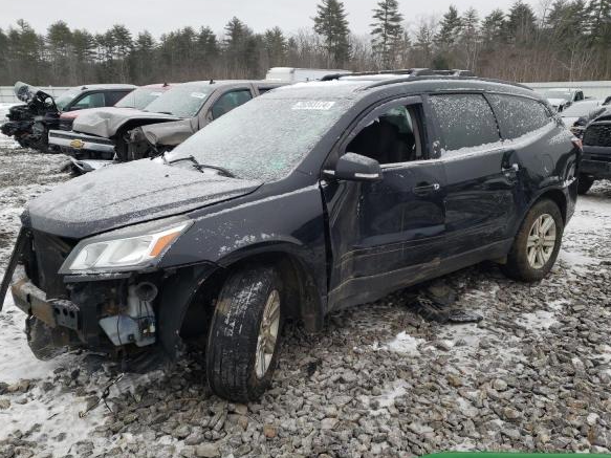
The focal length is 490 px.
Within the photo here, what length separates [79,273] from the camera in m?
2.25

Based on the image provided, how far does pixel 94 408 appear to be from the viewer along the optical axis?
2.58 metres

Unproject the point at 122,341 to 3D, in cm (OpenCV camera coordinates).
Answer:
(-87, 53, 232)

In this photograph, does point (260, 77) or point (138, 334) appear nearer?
point (138, 334)

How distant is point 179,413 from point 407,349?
1518 millimetres

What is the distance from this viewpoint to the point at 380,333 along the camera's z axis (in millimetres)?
3470

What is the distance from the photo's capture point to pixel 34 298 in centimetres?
252

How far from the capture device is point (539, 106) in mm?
4551

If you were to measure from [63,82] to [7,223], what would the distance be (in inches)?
2192

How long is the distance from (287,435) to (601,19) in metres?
54.0

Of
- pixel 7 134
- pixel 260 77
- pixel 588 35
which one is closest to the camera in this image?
pixel 7 134

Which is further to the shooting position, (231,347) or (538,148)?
(538,148)

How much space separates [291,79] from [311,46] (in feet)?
143

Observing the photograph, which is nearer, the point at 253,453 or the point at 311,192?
the point at 253,453

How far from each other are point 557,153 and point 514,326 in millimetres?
1739

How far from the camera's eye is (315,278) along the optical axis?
281cm

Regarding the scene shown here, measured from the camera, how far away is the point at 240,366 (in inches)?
97.2

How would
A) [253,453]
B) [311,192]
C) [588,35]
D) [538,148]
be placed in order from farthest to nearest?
1. [588,35]
2. [538,148]
3. [311,192]
4. [253,453]

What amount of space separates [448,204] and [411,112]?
2.28ft

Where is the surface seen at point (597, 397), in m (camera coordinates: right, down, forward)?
(1.63, 0.94, 2.77)

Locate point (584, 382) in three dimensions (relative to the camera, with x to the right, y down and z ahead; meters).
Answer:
(1.64, 0.90, 2.92)

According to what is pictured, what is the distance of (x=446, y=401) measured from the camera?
272 centimetres

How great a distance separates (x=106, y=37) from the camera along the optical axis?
60.6m
